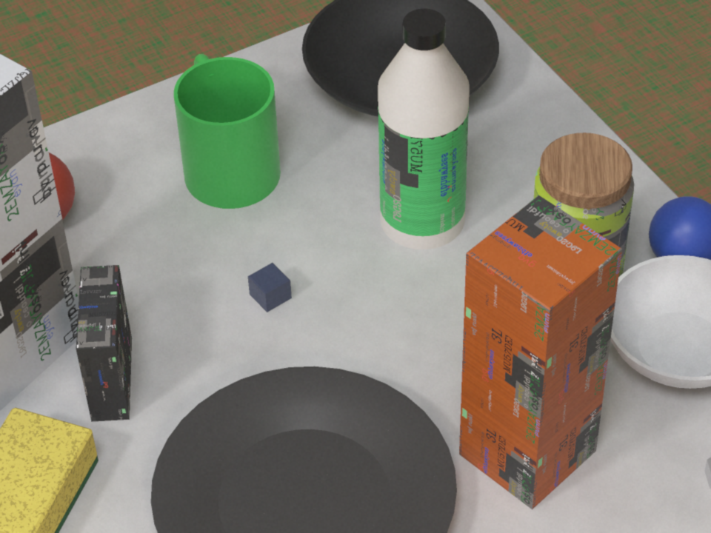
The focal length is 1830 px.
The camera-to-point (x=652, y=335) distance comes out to 1.33 metres.
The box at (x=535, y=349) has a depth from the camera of 1.12 metres.
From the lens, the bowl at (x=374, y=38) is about 1.56 metres away.
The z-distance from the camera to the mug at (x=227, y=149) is 1.39 metres.
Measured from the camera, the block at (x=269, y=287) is 1.35 metres away.
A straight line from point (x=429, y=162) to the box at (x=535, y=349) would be 0.25 metres long.
